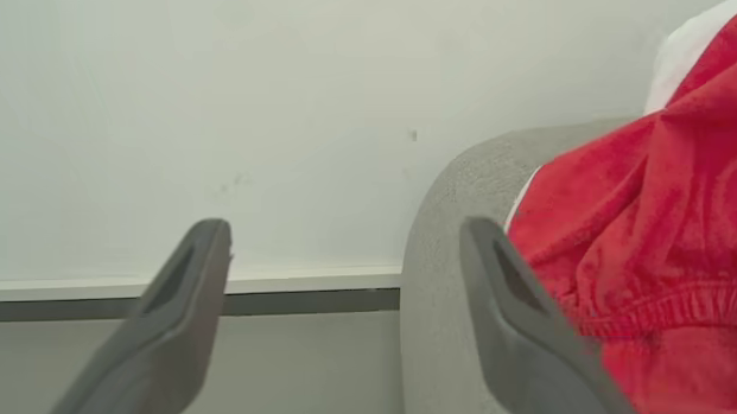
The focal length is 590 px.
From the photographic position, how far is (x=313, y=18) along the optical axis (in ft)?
1.676

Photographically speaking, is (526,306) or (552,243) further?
(552,243)

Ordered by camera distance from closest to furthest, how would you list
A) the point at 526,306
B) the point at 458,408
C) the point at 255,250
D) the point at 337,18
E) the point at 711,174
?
the point at 526,306 → the point at 711,174 → the point at 458,408 → the point at 337,18 → the point at 255,250

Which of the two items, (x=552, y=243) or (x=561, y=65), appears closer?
(x=552, y=243)

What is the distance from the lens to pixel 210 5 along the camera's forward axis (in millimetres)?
506

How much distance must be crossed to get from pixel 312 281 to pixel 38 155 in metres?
0.323

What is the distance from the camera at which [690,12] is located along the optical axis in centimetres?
49.8

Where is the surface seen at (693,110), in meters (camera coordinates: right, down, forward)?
(0.113, -0.034, 0.200)

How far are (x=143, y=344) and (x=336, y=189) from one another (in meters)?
0.531

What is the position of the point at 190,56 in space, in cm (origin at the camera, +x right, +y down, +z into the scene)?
(-16.5, -14.0, 53.2)

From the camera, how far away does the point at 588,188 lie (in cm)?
23.4

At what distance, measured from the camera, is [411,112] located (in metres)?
0.557

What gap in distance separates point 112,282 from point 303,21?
0.403m

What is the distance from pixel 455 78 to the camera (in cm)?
53.8

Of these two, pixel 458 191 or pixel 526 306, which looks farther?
pixel 458 191

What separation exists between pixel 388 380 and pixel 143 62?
16.33 inches

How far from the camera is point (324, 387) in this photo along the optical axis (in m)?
0.635

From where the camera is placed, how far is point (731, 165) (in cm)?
20.3

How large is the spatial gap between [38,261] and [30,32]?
0.285 metres

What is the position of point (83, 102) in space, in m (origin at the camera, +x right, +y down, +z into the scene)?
(-0.280, -0.103, 0.561)

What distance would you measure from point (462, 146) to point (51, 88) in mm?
406

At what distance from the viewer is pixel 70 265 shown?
0.677m

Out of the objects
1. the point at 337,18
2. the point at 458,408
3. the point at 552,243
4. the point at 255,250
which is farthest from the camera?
the point at 255,250
